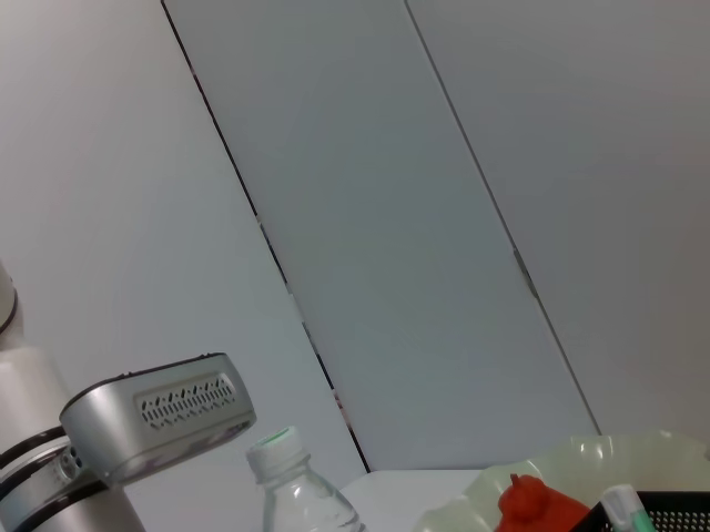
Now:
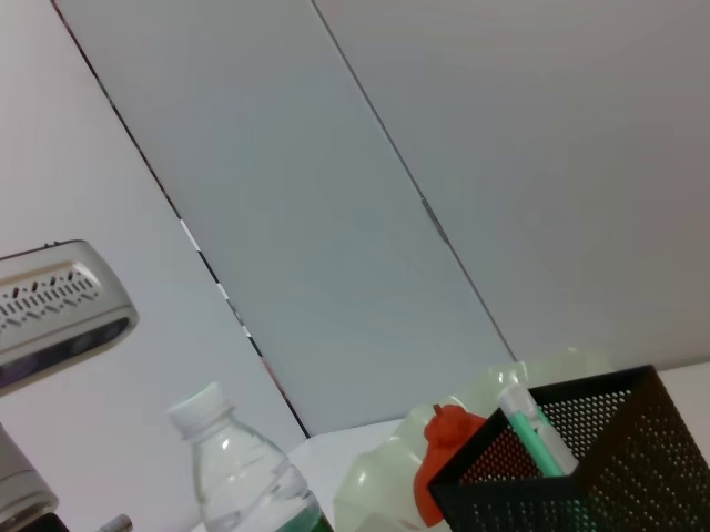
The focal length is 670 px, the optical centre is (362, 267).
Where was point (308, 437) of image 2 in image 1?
[369, 471]
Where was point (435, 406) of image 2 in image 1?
[512, 475]
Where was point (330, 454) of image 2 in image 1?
[389, 496]
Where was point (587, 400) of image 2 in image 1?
[701, 516]
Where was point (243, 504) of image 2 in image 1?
out of view
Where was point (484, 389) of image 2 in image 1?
[563, 459]
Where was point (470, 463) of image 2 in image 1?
out of view
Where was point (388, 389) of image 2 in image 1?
[456, 437]
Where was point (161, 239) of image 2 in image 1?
[245, 258]
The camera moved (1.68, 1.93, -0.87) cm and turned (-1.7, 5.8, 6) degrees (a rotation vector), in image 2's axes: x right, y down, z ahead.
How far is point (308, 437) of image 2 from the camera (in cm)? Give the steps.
In image 1: (369, 471)
Lens distortion: small
Without the rotation = (369, 471) rotated by (1.7, -5.8, -6) degrees = (322, 452)
Parallax in y = 452 − 437 = 15 px
Pixels from centre = 452 − 267 = 185 px
Depth = (focal length × move down − pixels from centre × move ahead) / parallax = (670 × 1.93 − 185 × (-0.87)) / 15 = (1293.1 − (-160.95)) / 15 = 1454.05 / 15 = 96.9 cm
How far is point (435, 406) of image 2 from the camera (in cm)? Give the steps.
In image 1: (512, 475)
Lens distortion: small
Without the rotation = (512, 475) rotated by (1.7, -5.8, -6) degrees = (460, 437)
Parallax in y = 437 − 406 = 31 px
Pixels from centre = 437 − 267 = 170 px
Depth = (focal length × move down − pixels from centre × move ahead) / parallax = (670 × 1.93 − 170 × (-0.87)) / 31 = (1293.1 − (-147.9)) / 31 = 1441 / 31 = 46.5 cm
